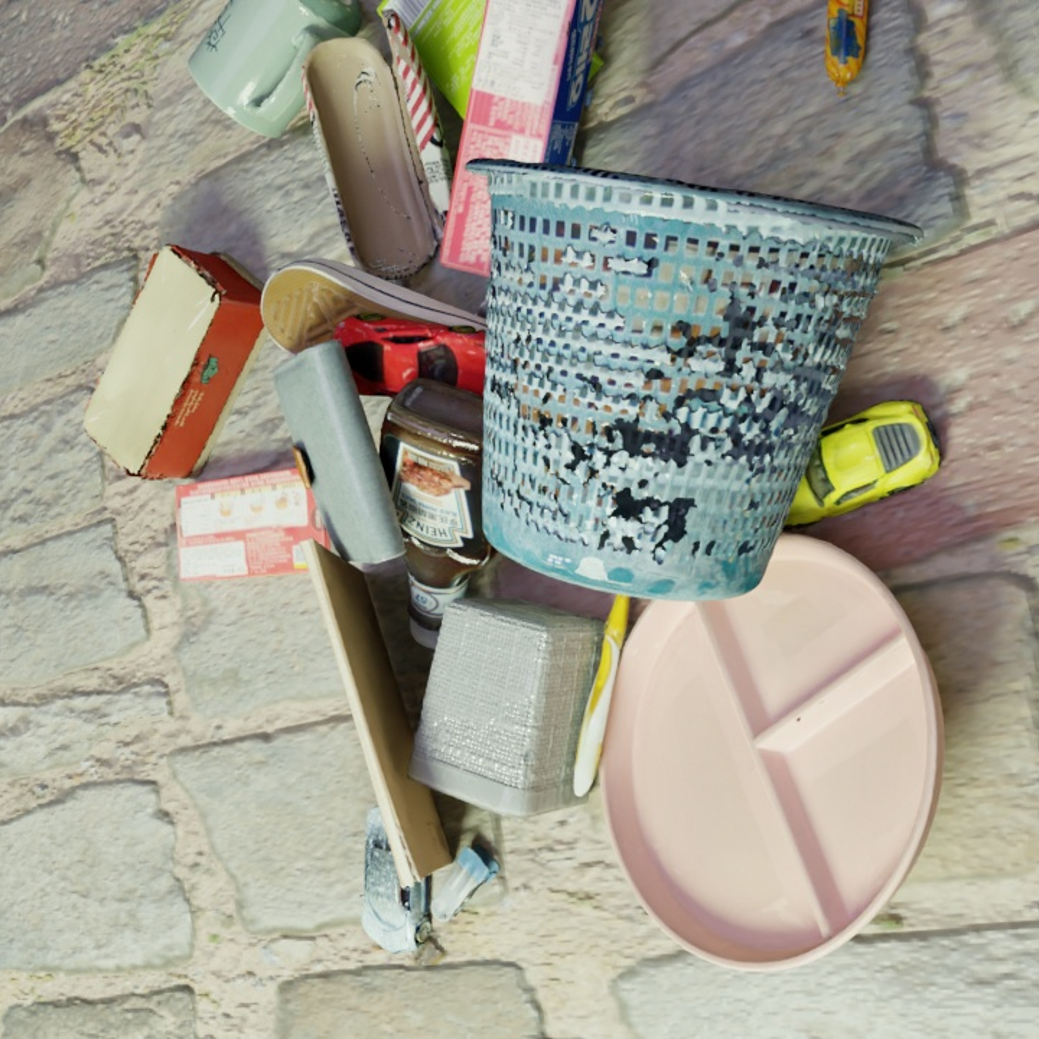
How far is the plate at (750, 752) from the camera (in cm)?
70.7
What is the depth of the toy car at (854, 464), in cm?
71.4
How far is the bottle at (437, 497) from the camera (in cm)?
81.1
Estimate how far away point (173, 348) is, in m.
0.961
